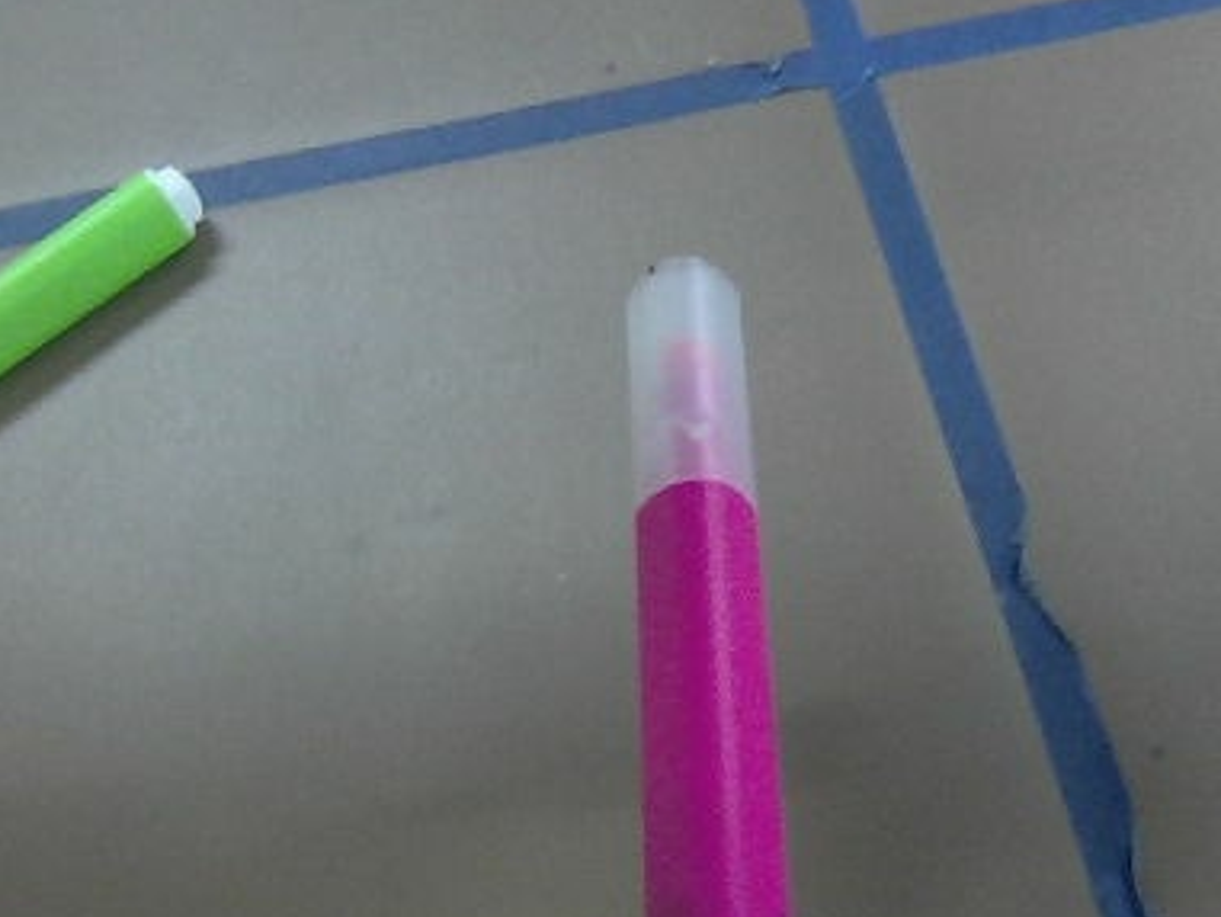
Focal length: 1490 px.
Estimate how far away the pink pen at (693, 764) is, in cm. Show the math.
True span ≈ 1.4 cm
Edges: (644, 768), (775, 760)
Span in pixels = √((775 − 644)² + (768 − 760)²) = 131 px
Depth = focal length × true span ÷ span in pixels = 1490 × 1.4 ÷ 131 = 15.9 cm
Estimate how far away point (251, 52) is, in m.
0.31
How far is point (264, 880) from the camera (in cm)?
23.4
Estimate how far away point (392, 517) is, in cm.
26.1
